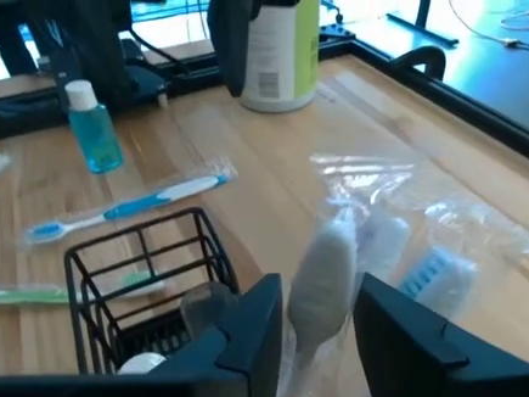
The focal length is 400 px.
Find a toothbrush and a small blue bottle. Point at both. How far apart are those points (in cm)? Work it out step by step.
Toothbrush: pixel (46, 231), depth ≈ 34.0 cm
Small blue bottle: pixel (89, 116), depth ≈ 37.3 cm
Difference in the image plane ≈ 11.1 cm
Depth difference = 37.3 − 34.0 = 3.3 cm
Distance = √(difference in the image plane² + depth difference²) = √(11.1² + 3.3²) = 11.6 cm
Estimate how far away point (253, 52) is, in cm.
44.8
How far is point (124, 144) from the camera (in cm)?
45.1
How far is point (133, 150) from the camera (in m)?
0.44
